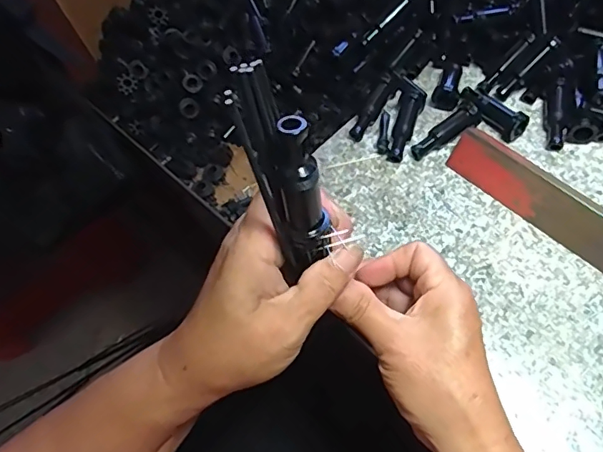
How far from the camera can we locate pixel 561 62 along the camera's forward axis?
0.432 metres

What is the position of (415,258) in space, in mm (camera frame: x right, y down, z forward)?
(67, 19, 295)

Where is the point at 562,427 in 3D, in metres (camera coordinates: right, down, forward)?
(0.169, 0.131, 0.317)

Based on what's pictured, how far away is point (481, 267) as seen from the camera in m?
0.380

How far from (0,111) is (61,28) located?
9.9 centimetres

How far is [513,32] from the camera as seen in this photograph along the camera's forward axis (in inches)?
18.11

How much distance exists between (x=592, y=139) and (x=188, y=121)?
0.373 m

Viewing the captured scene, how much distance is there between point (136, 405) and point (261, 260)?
101 millimetres

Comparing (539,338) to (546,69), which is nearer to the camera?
(539,338)

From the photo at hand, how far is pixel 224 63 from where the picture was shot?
509 millimetres

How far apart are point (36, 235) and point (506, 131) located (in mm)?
449

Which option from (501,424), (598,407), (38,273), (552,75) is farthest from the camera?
(38,273)

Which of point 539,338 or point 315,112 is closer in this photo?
point 539,338

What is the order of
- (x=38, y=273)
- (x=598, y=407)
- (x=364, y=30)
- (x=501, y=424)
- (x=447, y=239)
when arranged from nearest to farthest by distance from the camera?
(x=501, y=424), (x=598, y=407), (x=447, y=239), (x=364, y=30), (x=38, y=273)

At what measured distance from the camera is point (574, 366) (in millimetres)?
333

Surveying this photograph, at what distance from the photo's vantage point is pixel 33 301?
1.438m

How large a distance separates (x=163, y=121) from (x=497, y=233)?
32.7 cm

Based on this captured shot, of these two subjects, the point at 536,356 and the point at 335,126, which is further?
the point at 335,126

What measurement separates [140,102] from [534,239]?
0.387m

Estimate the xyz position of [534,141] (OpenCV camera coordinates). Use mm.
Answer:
(206, -74, 431)

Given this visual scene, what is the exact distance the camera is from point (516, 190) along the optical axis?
0.399m

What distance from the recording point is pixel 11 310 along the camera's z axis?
1421mm

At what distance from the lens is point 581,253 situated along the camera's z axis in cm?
36.9
